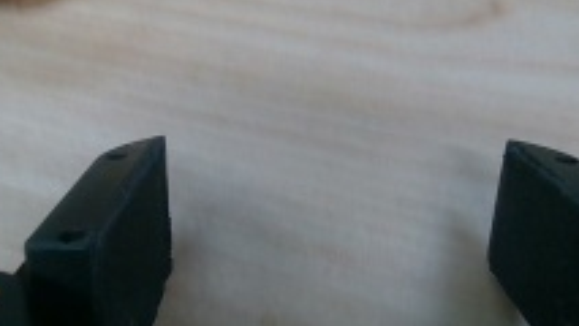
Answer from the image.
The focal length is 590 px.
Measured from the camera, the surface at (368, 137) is 0.12 meters away.
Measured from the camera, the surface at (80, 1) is 0.14 meters away.
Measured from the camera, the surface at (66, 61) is 0.13 meters away.
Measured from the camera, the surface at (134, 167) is 0.08 meters away.
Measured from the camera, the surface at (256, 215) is 0.11 meters away.
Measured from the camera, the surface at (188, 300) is 0.10 meters away.
